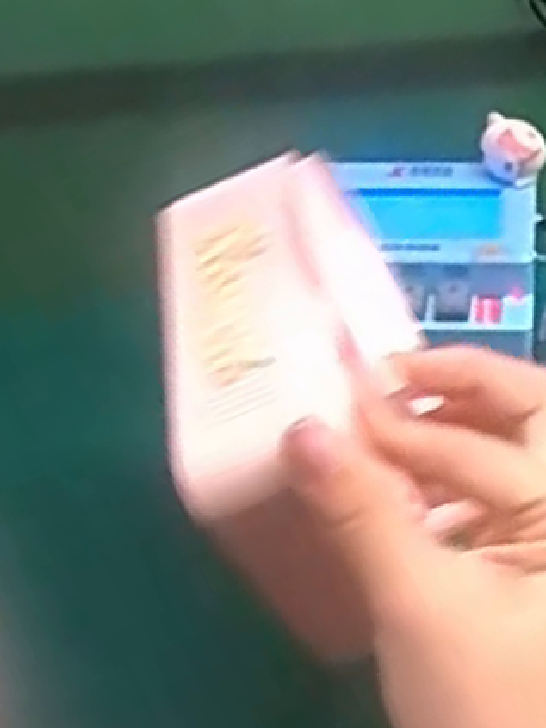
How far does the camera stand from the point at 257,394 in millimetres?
323

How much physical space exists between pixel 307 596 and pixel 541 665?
0.090m

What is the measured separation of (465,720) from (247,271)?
0.134 meters

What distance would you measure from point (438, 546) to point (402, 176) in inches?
11.63

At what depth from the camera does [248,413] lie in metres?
0.320

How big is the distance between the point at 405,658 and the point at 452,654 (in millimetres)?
11

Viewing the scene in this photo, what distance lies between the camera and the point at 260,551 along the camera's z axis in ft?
1.176

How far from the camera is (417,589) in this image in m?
0.294

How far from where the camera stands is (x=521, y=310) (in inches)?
20.17

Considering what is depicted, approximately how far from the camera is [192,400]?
33.2 centimetres

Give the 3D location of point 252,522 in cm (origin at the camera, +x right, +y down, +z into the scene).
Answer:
(-0.5, 4.3, 35.4)

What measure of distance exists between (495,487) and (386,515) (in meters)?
0.030

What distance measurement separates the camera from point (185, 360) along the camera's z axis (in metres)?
0.342

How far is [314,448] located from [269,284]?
6.2 cm

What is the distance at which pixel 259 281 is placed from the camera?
1.150ft

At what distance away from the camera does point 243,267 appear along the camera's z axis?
358mm

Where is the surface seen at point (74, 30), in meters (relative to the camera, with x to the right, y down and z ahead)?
(-0.142, -0.242, 0.962)

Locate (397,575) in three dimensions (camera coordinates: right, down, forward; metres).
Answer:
(0.028, 0.048, 0.293)
